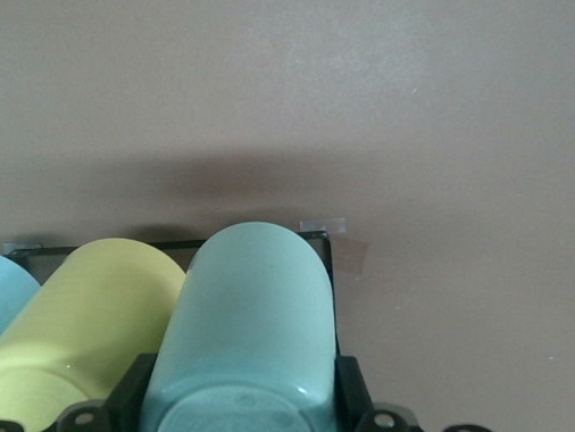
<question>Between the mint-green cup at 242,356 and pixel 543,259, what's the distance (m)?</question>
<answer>0.263 metres</answer>
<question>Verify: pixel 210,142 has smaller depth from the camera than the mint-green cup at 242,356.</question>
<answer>No</answer>
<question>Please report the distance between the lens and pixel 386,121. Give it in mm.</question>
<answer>282 millimetres</answer>
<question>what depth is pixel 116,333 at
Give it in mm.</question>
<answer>165 millimetres</answer>
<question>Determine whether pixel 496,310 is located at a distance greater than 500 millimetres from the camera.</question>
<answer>No</answer>
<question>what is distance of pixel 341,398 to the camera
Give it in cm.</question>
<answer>12.9 centimetres</answer>
